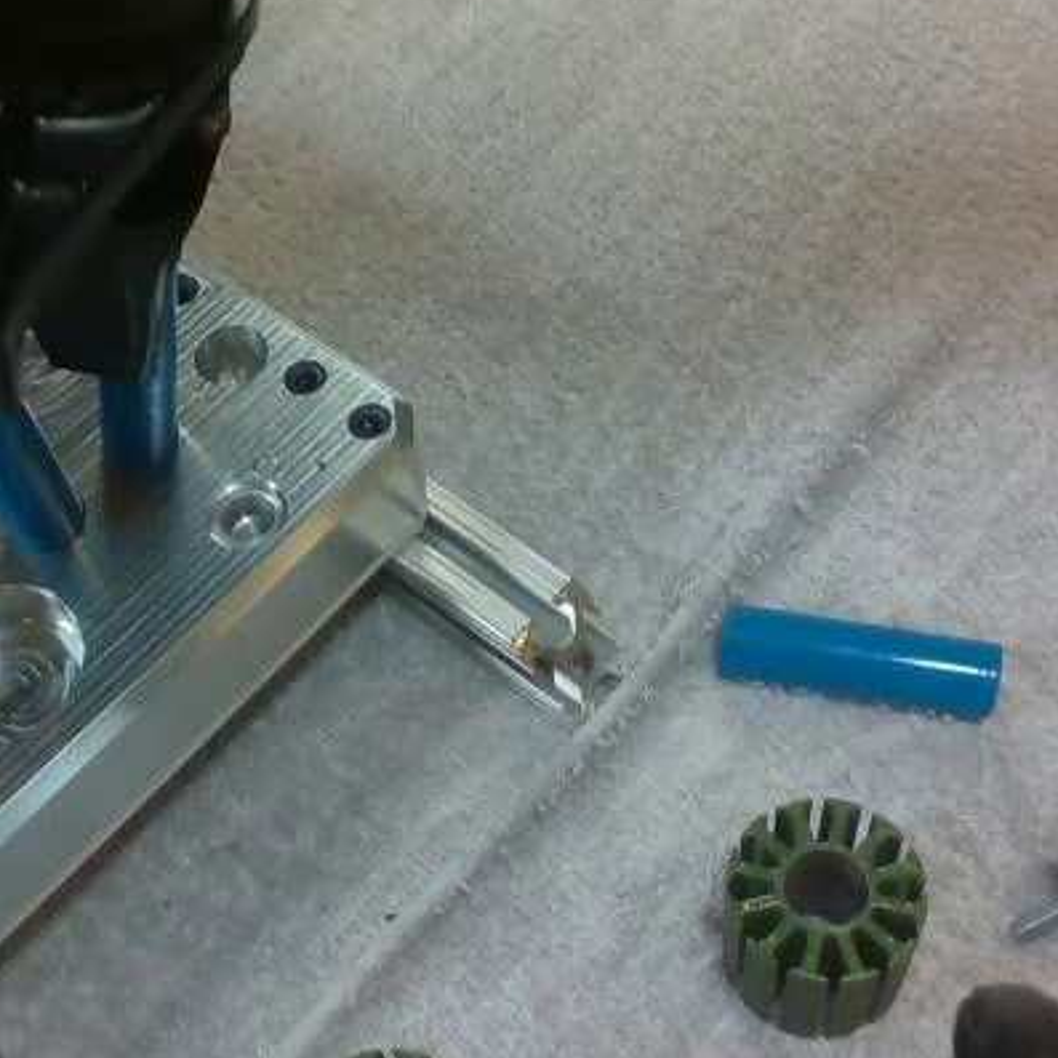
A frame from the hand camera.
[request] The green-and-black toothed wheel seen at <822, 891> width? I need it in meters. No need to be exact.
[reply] 0.04 m
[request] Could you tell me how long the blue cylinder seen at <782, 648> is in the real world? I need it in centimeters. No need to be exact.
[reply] 7 cm
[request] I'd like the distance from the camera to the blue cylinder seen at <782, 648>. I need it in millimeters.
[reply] 393 mm
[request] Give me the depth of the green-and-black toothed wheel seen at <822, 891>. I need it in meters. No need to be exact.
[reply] 0.34 m
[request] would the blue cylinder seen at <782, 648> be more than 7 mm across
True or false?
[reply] true
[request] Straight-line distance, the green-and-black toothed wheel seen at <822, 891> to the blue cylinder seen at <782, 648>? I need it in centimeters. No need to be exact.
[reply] 7 cm
